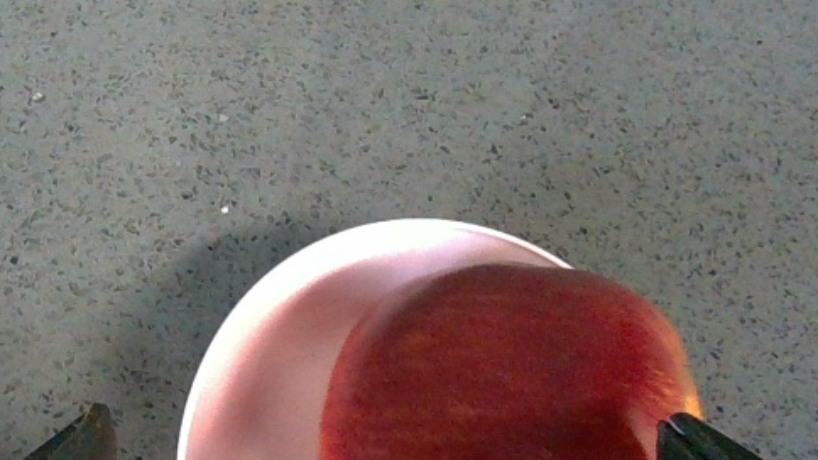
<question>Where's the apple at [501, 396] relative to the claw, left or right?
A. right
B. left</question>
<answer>A. right</answer>
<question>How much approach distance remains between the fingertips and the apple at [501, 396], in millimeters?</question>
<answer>9 mm</answer>
